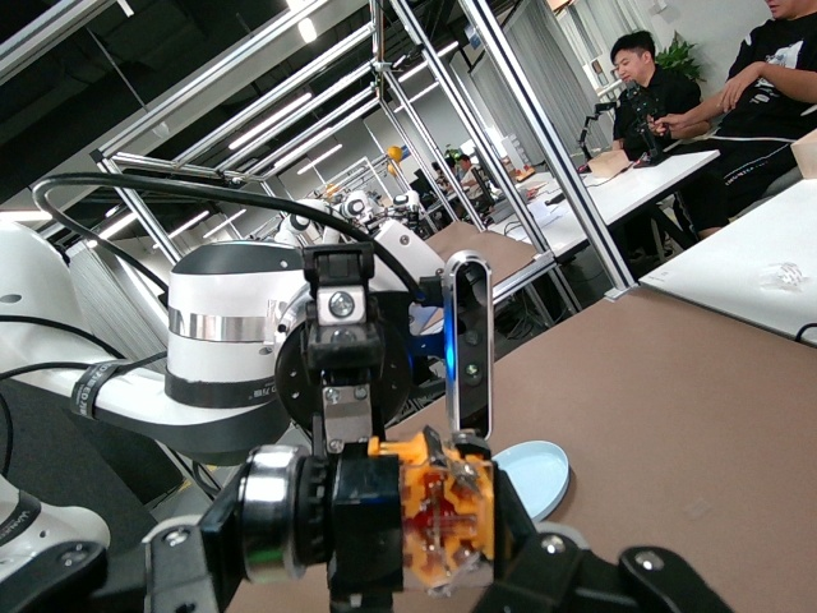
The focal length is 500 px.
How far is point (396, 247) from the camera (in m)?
0.274
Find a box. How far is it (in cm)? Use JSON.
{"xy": [608, 162], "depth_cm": 240.7}
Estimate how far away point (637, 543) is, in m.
0.593
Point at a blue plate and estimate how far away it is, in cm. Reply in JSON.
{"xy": [538, 466], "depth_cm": 80.0}
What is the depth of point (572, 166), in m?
1.129
